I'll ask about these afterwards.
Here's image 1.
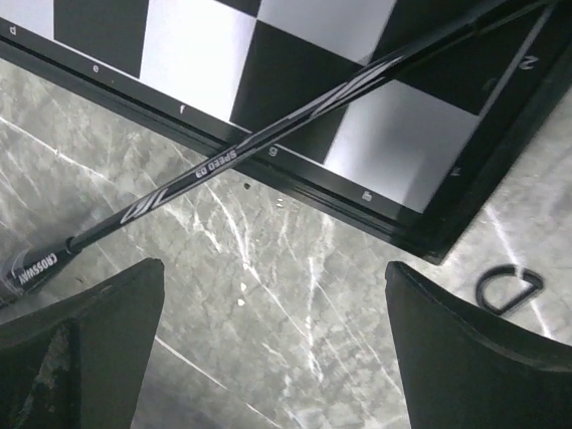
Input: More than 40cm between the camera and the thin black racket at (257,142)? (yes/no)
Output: no
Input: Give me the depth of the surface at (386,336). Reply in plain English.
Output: About 20.3cm.
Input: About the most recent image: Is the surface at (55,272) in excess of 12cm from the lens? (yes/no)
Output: yes
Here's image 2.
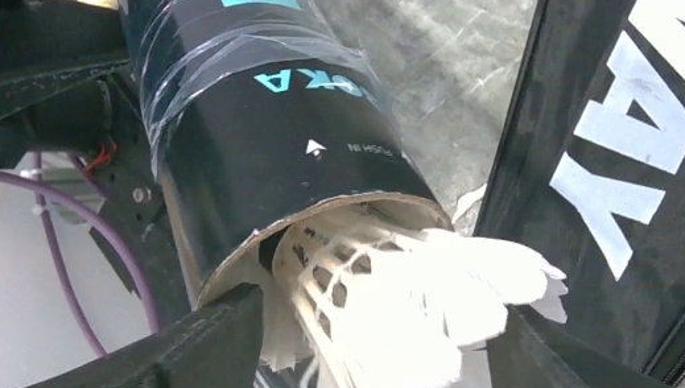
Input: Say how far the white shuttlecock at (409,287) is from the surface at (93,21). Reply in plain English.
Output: 20.4cm
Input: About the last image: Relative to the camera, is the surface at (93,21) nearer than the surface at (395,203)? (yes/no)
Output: no
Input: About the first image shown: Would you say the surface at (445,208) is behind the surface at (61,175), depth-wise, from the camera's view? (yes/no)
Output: no
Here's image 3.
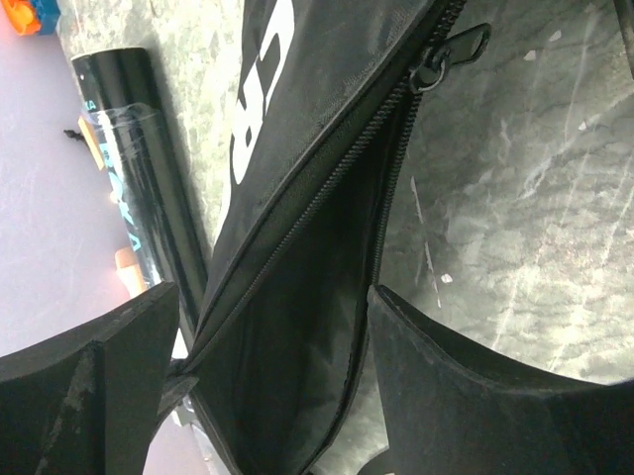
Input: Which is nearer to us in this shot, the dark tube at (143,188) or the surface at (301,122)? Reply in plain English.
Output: The surface at (301,122) is closer.
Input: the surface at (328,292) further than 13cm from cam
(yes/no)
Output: yes
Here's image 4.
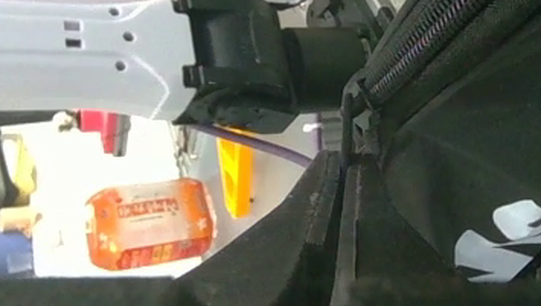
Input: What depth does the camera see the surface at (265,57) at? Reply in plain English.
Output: Depth: 41.8cm.
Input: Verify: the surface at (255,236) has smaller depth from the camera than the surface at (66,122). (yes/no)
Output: yes
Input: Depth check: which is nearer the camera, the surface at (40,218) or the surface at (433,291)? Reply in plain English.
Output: The surface at (433,291) is closer.
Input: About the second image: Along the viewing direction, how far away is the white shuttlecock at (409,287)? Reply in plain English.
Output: Roughly 12.1cm.
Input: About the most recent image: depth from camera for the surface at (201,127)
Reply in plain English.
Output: Maybe 43.2cm.
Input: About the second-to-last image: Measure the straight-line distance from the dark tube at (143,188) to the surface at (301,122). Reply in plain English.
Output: 30.7cm
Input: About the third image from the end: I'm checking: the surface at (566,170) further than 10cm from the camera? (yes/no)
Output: yes
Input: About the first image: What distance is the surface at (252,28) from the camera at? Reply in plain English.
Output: It's 13.1cm away.
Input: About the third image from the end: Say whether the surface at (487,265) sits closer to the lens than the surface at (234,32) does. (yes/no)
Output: yes
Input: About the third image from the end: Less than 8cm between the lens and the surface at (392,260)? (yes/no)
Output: no
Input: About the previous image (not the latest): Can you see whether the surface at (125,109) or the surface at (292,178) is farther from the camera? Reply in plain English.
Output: The surface at (125,109) is the farther one.
